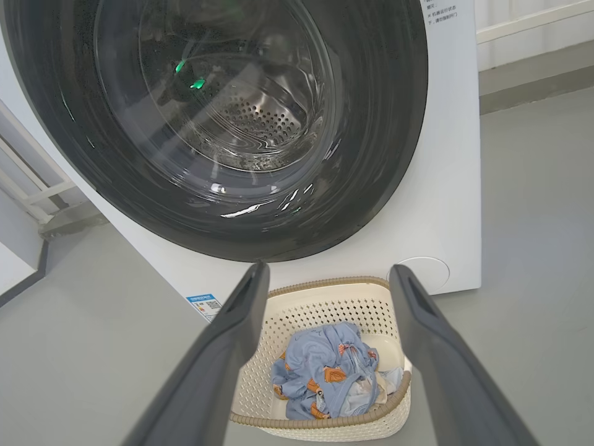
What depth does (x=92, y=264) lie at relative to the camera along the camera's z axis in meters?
1.207

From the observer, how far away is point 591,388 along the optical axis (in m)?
0.354

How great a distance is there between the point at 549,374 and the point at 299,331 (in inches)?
15.04

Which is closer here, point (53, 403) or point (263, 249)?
point (263, 249)

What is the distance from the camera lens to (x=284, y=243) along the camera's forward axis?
44.9cm

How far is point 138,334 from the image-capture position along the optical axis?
0.794m

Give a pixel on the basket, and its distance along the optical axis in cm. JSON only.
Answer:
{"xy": [326, 306], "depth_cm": 53.7}

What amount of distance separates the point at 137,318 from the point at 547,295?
929 millimetres

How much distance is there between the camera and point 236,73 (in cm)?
40.2

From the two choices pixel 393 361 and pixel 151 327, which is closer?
pixel 393 361

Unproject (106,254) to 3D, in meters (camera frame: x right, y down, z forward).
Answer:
(-0.742, 0.122, 1.229)

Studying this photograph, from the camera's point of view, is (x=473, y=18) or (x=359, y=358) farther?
(x=359, y=358)

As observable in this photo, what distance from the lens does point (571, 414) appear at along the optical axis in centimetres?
34.5

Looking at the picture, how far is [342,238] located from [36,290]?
1.374m

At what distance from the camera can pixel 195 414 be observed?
0.057 meters

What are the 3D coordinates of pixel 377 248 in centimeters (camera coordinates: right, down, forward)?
(12.7, 4.1, 47.8)

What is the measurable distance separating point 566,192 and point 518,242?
183mm

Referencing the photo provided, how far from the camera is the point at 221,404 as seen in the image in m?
0.065
